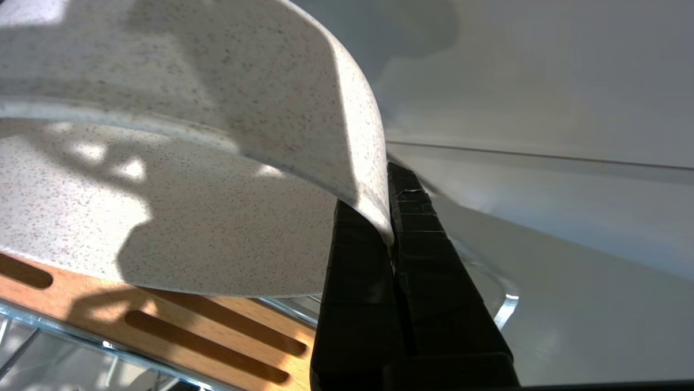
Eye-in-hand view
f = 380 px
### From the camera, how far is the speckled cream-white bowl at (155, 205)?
around 16.7 centimeters

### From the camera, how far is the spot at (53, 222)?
around 14.6 centimeters

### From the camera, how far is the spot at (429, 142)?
around 44.9 centimeters

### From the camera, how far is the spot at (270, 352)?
around 19.3 centimeters

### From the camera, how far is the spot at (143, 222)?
around 16.3 centimeters

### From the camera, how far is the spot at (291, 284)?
around 17.3 centimeters

